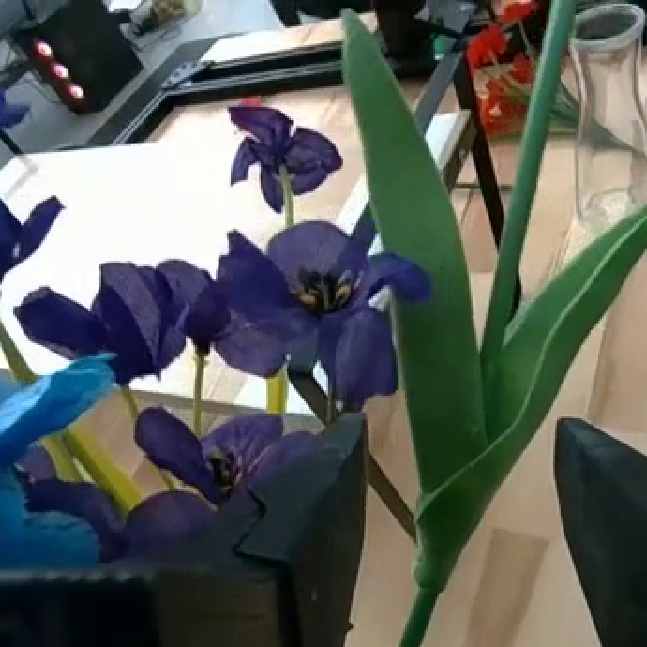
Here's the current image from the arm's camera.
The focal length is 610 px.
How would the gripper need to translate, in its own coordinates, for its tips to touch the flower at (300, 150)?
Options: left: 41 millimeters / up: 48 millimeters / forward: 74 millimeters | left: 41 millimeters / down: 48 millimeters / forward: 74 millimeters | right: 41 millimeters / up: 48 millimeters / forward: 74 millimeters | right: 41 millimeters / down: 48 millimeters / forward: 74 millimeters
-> left: 41 millimeters / up: 48 millimeters / forward: 74 millimeters
